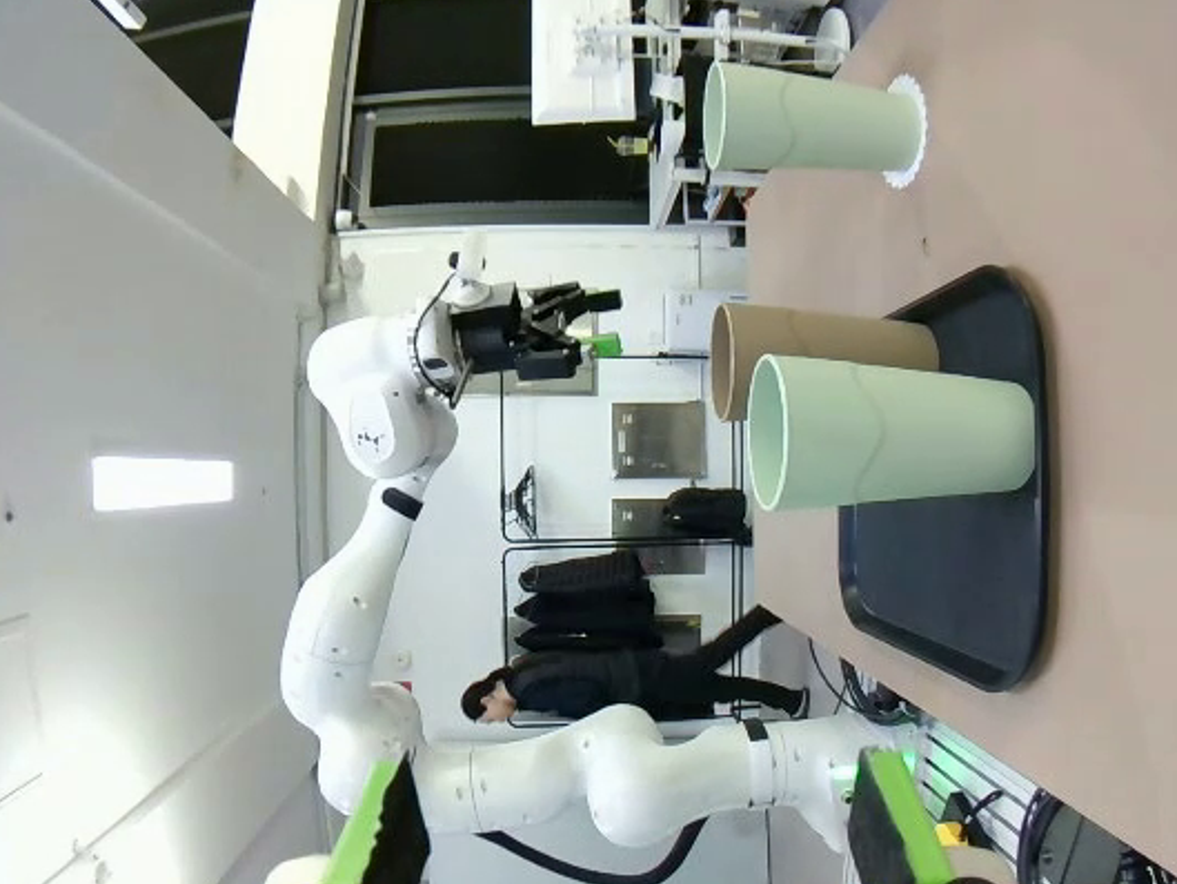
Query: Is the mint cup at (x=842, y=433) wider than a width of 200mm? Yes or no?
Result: no
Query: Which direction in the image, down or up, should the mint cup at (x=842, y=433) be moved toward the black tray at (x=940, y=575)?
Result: down
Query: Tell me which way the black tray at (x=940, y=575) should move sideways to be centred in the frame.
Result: left
